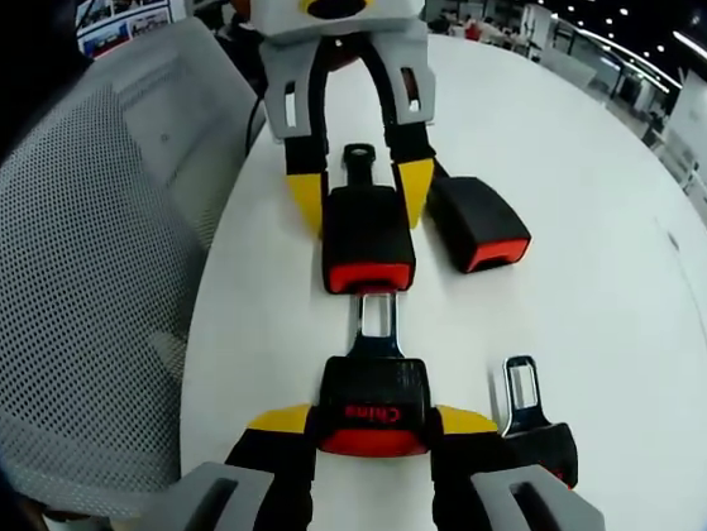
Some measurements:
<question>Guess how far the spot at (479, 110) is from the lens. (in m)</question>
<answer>0.332 m</answer>
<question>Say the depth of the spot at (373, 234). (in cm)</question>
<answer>15.2 cm</answer>
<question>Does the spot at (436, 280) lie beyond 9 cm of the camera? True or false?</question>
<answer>true</answer>
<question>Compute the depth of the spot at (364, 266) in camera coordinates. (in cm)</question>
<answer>14.3 cm</answer>
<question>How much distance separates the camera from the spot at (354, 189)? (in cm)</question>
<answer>18.0 cm</answer>
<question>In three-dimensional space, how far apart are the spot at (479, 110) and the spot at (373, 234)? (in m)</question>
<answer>0.339 m</answer>
